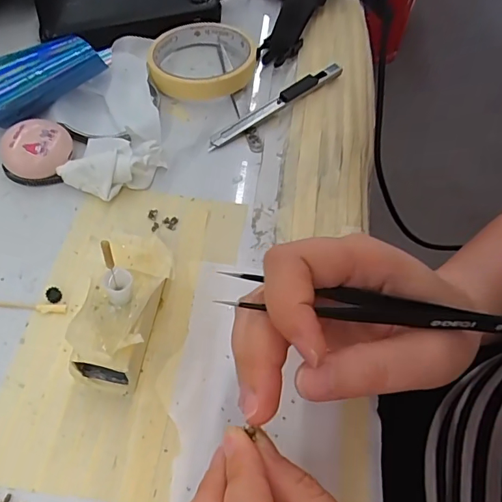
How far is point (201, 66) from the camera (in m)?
0.36
